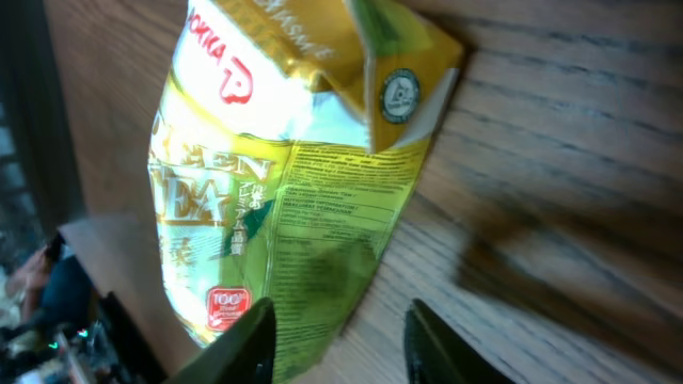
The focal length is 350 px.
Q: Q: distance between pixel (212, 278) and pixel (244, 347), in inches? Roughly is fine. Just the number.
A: 2
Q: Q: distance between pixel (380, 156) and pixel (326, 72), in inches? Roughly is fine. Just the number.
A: 1
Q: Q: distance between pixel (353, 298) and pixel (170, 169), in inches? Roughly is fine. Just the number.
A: 3
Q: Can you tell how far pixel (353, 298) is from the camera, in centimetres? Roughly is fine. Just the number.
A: 12
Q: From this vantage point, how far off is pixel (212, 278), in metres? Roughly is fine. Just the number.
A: 0.11
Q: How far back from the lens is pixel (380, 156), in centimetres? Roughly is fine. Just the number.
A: 9
